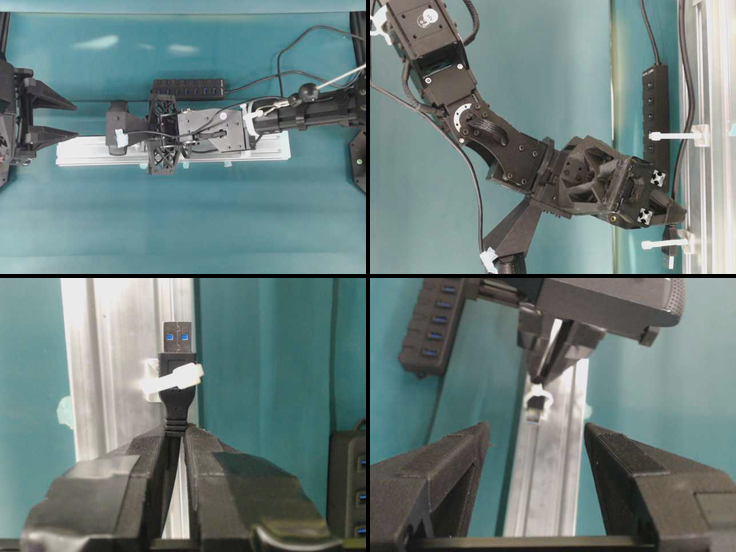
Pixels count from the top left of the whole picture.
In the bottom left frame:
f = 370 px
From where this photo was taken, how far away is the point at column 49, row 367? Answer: That's 191mm.
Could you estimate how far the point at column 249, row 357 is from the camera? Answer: 211mm from the camera.
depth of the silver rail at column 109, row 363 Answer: I'd estimate 186mm.
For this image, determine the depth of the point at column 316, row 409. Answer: Approximately 223mm.
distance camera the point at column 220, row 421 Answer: Maybe 213mm.
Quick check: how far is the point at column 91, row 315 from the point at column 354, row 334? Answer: My estimate is 154mm.
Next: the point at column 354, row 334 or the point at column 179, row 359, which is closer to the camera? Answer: Should be the point at column 179, row 359.
